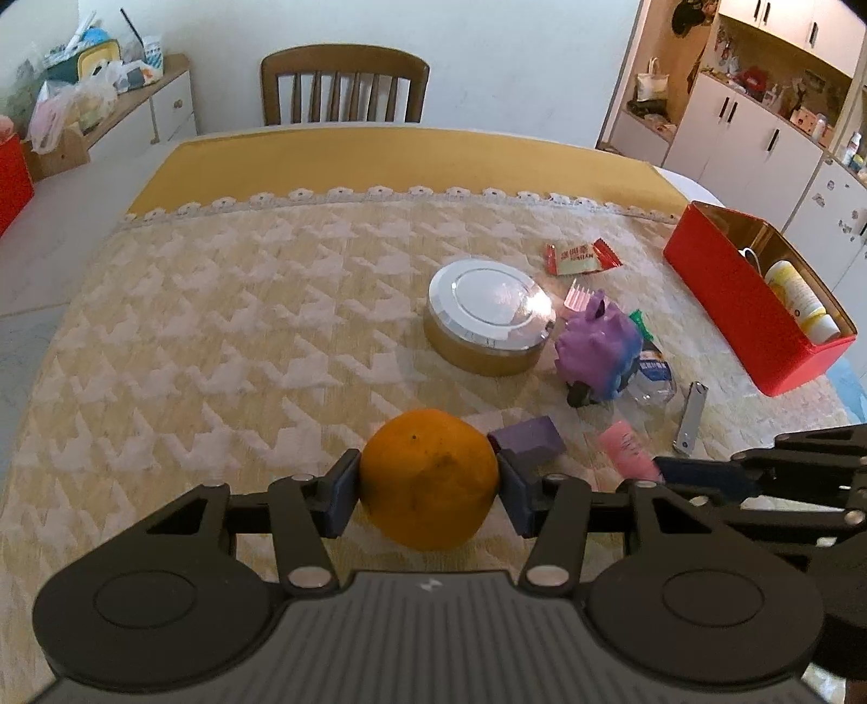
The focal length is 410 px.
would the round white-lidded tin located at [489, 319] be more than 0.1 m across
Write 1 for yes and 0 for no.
0
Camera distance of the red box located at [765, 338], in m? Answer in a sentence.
The red box located at [765, 338] sits about 0.235 m away.
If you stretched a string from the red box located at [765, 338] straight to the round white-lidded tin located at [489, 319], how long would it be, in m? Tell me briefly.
0.232 m or so.
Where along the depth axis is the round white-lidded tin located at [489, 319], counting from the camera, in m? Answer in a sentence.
Its depth is about 0.215 m.
